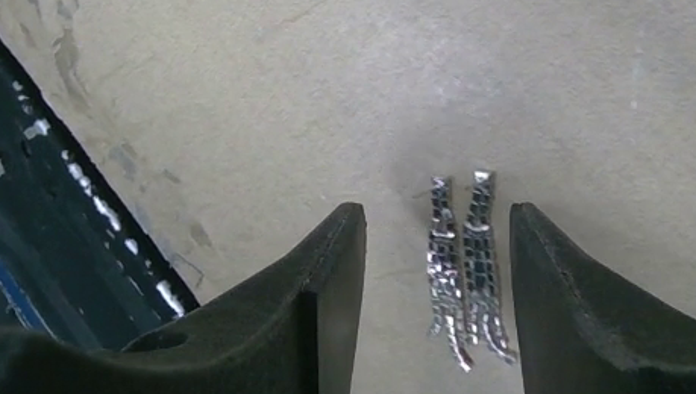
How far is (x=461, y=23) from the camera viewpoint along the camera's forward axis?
0.147 m

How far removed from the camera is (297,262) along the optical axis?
10.8 centimetres

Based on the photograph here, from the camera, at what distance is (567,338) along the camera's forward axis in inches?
3.13

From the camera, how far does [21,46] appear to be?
233mm

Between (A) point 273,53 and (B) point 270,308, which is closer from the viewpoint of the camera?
(B) point 270,308

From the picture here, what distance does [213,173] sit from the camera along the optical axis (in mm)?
200

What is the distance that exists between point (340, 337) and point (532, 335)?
3.3cm

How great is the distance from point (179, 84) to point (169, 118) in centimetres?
1.2

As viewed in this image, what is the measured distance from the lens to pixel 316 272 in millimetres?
103

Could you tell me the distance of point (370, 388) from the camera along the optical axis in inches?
7.38

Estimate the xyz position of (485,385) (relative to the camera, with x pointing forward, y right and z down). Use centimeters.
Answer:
(16.7, 3.5, 4.8)

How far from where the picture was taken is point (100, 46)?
0.213 metres

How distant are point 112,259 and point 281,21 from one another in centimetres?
10.3

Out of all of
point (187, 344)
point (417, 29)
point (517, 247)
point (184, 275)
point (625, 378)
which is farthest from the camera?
point (184, 275)

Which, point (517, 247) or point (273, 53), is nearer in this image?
point (517, 247)

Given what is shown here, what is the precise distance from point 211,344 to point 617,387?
0.042 meters

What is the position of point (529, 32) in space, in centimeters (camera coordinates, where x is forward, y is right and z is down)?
(13.9, 4.0, -3.6)

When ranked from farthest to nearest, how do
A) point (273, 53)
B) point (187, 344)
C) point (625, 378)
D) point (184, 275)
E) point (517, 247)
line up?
point (184, 275) → point (273, 53) → point (517, 247) → point (187, 344) → point (625, 378)

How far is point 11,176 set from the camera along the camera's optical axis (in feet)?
0.809

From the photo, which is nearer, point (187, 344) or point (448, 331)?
point (187, 344)

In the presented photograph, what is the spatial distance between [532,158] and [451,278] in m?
0.038

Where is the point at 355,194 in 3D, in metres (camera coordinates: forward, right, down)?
(0.174, 0.003, -0.001)

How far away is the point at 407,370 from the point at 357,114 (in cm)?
7.0
